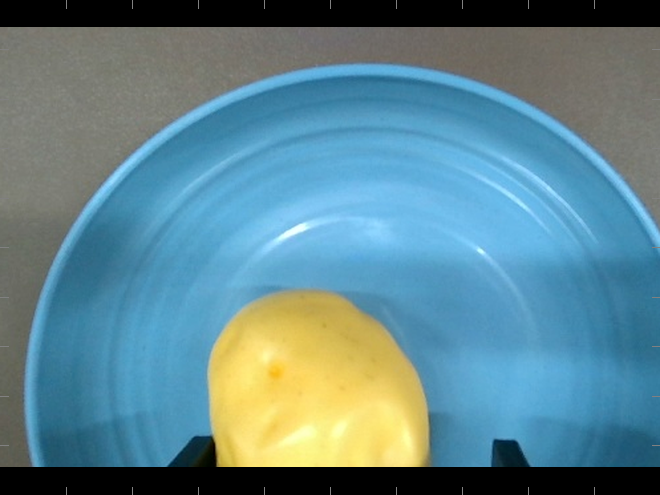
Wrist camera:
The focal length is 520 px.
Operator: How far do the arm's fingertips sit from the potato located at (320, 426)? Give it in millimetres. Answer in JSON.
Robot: {"value_mm": 47}
